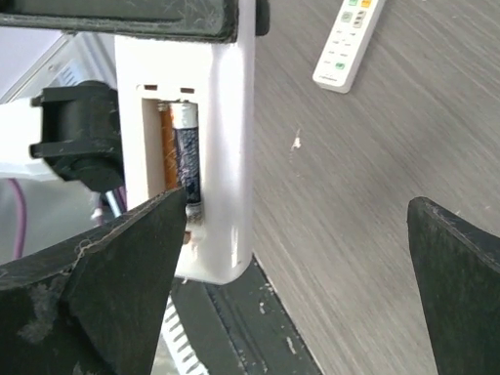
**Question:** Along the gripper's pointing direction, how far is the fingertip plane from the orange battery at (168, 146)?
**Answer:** Approx. 1.9cm.

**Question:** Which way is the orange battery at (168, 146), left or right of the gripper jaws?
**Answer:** Left!

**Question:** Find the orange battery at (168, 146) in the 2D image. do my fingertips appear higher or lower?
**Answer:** Lower.

